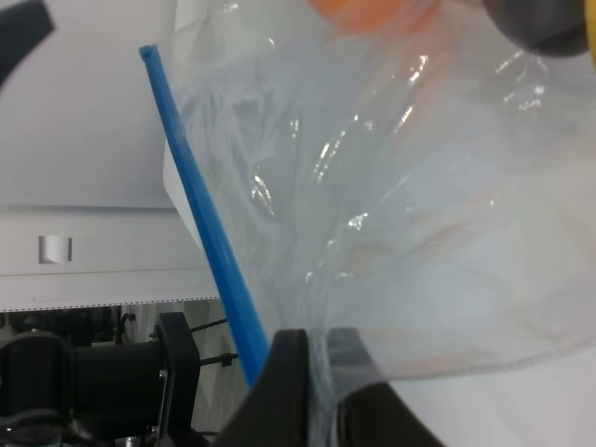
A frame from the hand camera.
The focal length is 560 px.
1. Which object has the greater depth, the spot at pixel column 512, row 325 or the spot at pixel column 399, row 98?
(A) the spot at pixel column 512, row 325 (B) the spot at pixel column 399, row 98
B
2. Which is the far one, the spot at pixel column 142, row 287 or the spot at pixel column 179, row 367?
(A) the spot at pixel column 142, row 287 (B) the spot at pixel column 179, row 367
A
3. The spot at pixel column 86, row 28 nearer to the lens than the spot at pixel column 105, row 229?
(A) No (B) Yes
B
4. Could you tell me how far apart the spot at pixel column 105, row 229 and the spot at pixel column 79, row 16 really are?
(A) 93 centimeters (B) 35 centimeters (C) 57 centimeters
A
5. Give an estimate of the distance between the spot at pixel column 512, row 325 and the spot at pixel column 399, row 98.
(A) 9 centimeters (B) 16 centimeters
B
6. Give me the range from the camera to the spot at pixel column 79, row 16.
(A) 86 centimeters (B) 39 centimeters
A
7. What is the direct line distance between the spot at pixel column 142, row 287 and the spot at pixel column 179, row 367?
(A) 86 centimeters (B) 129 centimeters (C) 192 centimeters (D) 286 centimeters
B
